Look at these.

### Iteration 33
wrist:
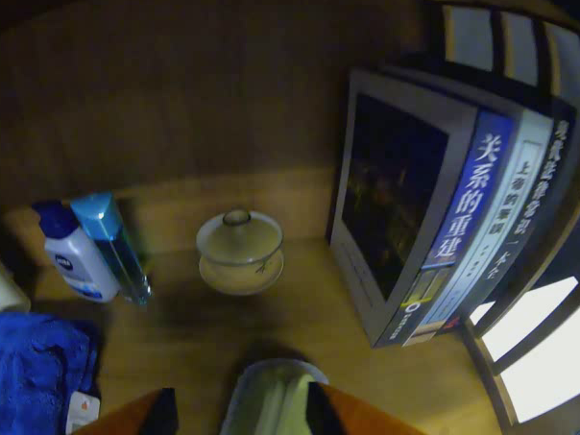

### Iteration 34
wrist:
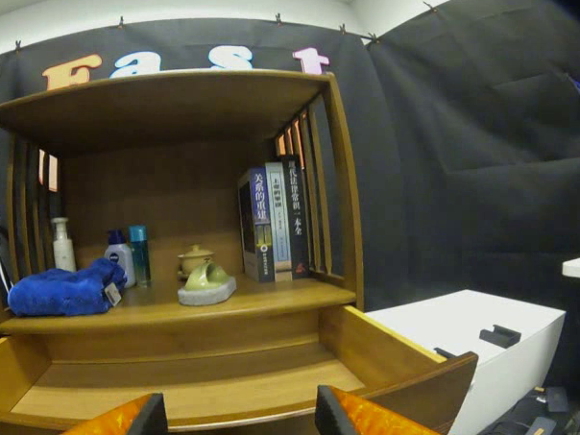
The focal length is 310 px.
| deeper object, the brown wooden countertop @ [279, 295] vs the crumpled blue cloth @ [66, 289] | the brown wooden countertop |
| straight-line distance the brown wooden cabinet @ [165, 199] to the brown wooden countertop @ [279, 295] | 42.4cm |
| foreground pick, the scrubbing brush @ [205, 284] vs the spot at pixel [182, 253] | the scrubbing brush @ [205, 284] |
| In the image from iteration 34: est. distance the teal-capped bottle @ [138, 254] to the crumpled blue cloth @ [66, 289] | 25.7cm |
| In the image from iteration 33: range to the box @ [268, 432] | 15.2cm |
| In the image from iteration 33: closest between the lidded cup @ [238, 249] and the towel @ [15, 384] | the towel |
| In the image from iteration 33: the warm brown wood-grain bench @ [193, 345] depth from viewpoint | 26.3cm |
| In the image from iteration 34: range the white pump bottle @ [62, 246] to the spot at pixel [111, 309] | 26.8cm |
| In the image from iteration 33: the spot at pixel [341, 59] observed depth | 27.1cm |
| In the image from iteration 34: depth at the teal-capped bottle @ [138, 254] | 60.9cm |
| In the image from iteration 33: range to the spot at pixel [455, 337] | 27.6cm |
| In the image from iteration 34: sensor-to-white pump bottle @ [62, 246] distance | 54.0cm |
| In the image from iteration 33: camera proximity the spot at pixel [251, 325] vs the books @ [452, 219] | the books @ [452, 219] |
